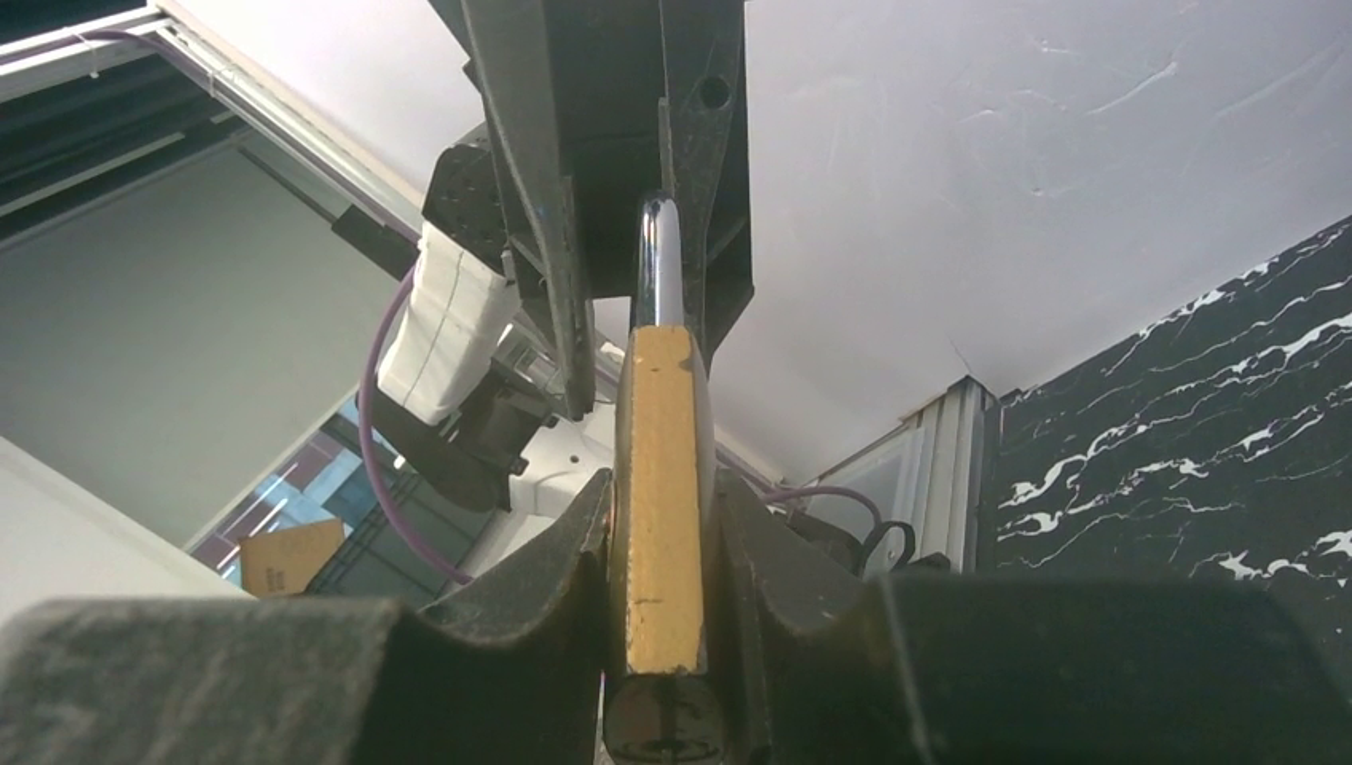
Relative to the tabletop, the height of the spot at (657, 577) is 32.5 centimetres.
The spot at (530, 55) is 40.2 centimetres above the tabletop.
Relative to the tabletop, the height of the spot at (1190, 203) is 3.7 centimetres.
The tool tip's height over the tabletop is 31.5 centimetres.
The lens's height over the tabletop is 34.9 centimetres.
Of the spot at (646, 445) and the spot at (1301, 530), the spot at (1301, 530) is lower.
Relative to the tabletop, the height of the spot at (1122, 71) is 15.7 centimetres.
